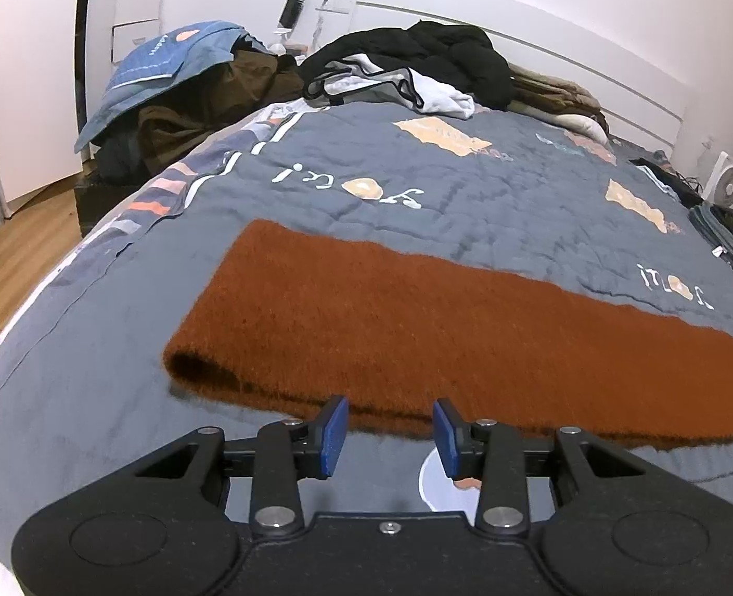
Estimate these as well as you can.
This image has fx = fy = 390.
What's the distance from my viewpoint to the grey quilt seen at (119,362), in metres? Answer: The camera is 0.242 metres from the grey quilt seen at (119,362).
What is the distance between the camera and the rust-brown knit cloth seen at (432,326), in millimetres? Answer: 302 millimetres from the camera.
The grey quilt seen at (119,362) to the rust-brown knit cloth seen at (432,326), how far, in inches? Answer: Around 9.5 inches, point to point.
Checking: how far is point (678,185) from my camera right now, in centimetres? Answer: I'd estimate 101.7 centimetres.
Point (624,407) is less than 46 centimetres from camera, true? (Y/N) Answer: Y
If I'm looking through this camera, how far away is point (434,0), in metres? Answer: That's 1.320 metres.
